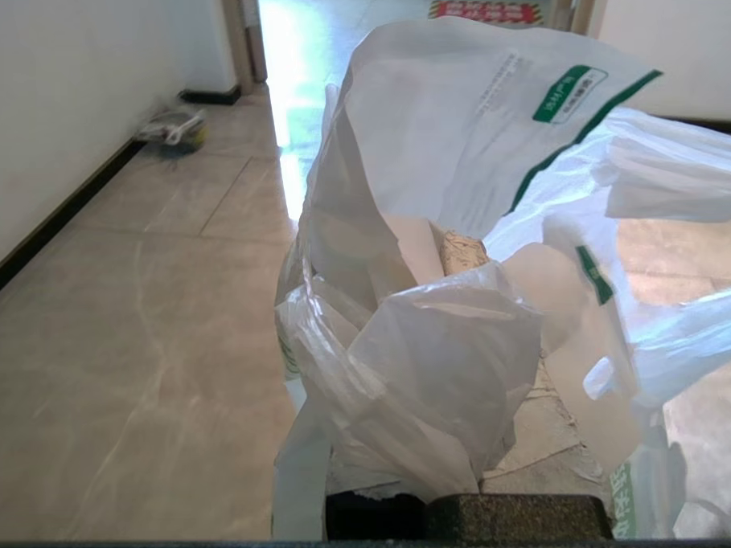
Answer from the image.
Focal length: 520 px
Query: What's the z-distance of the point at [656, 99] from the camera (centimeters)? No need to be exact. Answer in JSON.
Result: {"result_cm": 168}
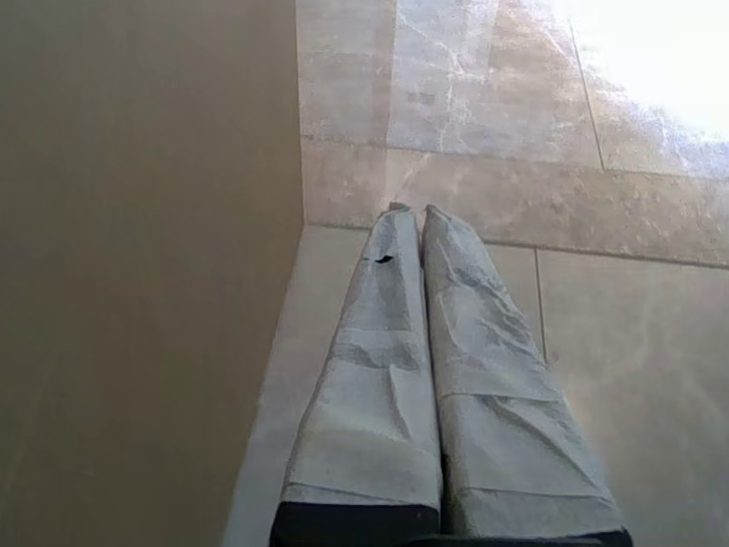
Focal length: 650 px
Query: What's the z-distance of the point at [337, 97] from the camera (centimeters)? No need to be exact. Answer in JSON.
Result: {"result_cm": 146}
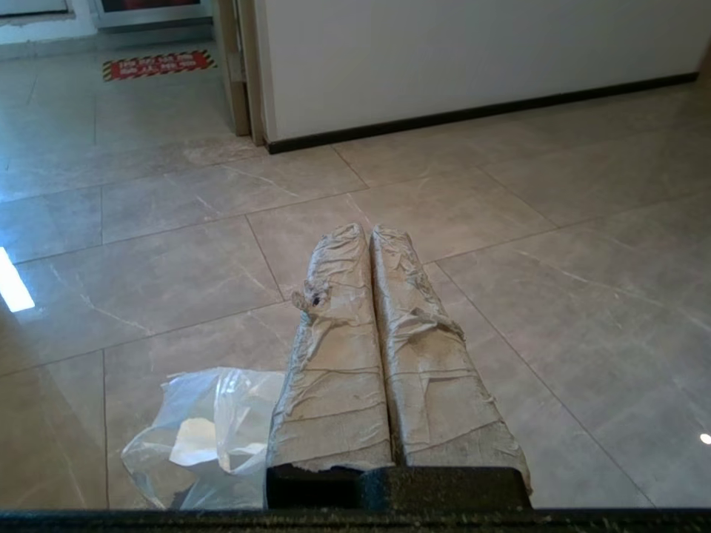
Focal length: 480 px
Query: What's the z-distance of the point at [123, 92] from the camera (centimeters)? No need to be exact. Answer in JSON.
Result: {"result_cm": 233}
